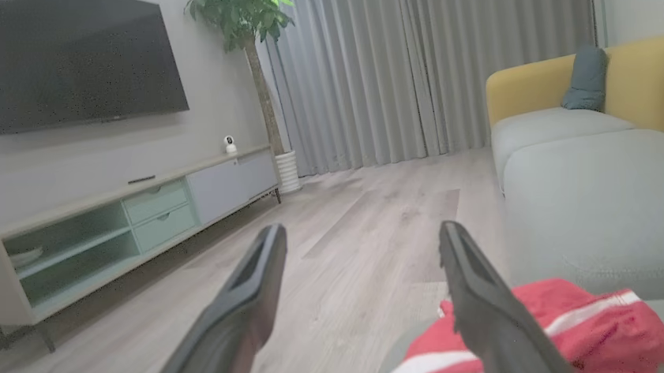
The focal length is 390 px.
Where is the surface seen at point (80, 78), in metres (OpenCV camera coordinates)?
(-1.318, -0.569, 2.111)

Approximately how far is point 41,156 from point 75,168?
17.6cm

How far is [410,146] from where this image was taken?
391.4 centimetres

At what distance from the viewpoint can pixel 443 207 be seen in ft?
7.108

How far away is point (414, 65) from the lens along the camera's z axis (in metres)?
3.699

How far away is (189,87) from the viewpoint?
299.3cm

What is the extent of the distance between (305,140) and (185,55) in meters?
1.607

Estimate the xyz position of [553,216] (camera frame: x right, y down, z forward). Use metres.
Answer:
(0.483, 0.065, 0.807)

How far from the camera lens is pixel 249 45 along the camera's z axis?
11.269 feet

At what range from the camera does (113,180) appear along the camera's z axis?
2297 millimetres

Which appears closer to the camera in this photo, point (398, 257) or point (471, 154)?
point (398, 257)

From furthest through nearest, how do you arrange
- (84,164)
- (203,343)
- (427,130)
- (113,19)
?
(427,130) > (113,19) > (84,164) > (203,343)

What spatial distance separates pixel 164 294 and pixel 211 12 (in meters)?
2.339

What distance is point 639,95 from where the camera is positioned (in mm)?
1590

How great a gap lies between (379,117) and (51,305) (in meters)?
3.108

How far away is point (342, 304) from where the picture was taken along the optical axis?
1371 mm

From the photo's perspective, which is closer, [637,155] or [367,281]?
[637,155]

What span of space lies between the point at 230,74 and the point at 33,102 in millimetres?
1781

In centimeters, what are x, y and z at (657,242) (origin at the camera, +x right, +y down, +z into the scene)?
(53.0, 9.1, 57.9)

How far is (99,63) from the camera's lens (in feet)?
7.276

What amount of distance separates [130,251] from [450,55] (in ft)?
10.096

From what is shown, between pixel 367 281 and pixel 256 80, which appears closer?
pixel 367 281

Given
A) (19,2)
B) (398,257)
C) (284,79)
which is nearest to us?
(398,257)
